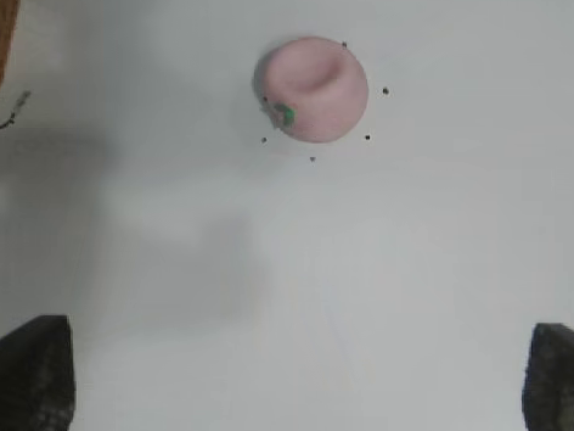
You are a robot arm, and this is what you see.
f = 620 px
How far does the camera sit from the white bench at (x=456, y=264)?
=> 0.366 m
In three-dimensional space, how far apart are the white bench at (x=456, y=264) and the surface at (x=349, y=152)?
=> 0.094 m
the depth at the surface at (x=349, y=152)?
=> 0.390 m
